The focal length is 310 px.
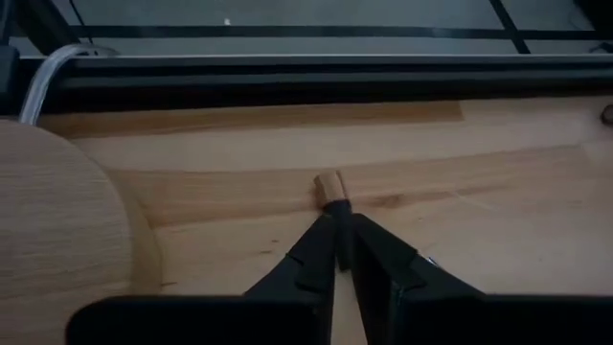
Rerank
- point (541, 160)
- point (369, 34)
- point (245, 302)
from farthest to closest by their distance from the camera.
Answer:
point (369, 34)
point (541, 160)
point (245, 302)

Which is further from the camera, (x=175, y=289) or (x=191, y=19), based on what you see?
(x=191, y=19)

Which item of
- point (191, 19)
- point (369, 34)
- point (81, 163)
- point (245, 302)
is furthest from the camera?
point (369, 34)

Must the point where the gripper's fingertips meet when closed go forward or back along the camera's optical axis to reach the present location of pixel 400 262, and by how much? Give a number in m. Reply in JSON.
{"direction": "back", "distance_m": 0.040}

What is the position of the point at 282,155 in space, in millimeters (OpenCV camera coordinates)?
(-14, -11, 168)

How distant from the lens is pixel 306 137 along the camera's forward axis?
17.5 centimetres

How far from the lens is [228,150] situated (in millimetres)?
165

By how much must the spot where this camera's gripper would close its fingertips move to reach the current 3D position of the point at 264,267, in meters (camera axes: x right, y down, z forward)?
(-0.030, 0.023, 0.032)

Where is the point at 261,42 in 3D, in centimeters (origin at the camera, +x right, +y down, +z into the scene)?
(-19.9, -56.6, 131.8)

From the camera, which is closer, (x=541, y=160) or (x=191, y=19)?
(x=541, y=160)

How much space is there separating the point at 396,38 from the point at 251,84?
144.7 cm

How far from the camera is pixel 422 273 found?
6.4 centimetres

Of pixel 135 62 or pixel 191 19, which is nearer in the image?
pixel 135 62

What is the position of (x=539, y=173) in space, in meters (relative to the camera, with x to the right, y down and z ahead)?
(0.140, -0.001, 0.185)

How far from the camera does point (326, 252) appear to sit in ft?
0.247

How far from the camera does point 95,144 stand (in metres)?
0.157

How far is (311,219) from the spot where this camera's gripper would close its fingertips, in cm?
4.6

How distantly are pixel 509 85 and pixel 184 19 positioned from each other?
56.64 inches

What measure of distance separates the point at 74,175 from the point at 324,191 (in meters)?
0.105

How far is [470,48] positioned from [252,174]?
1.657 meters

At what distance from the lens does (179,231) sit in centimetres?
14.4

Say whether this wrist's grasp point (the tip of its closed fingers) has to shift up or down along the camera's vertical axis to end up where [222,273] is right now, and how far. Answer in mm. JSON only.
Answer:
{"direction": "down", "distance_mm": 25}

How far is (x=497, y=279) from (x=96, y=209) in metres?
0.181

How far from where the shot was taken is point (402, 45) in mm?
1407

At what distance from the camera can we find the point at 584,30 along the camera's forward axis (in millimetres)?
1664

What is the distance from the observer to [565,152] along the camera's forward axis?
195 mm

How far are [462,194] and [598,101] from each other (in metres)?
0.145
